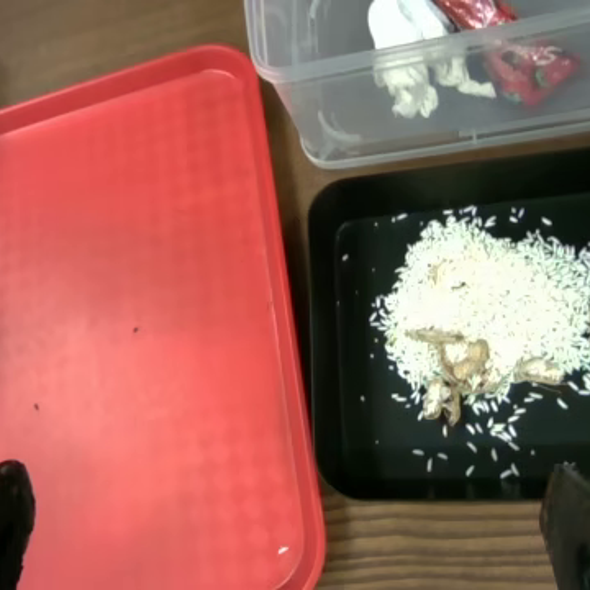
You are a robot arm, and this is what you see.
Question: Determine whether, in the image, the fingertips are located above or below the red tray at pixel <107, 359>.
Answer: In the image, the fingertips are below the red tray at pixel <107, 359>.

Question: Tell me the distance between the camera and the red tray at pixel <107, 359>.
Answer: I'd say 37.6 cm.

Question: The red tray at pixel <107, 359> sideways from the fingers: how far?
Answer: Around 12.9 cm to the left.

